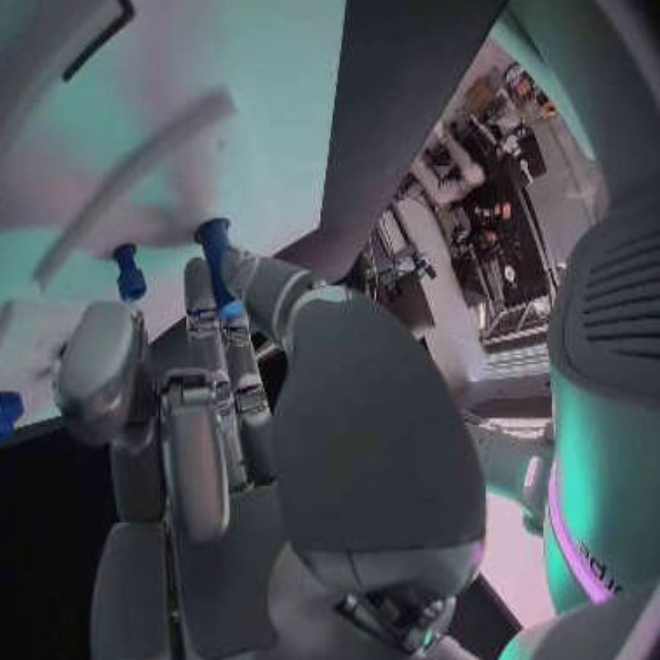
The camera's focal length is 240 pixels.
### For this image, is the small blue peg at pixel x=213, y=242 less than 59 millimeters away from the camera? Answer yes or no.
no

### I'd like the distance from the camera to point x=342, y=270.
540 millimeters

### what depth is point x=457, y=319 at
2852 millimeters

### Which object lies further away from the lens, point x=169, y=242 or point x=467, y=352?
point x=467, y=352

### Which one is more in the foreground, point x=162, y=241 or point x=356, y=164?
point x=162, y=241

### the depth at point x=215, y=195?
104 millimeters

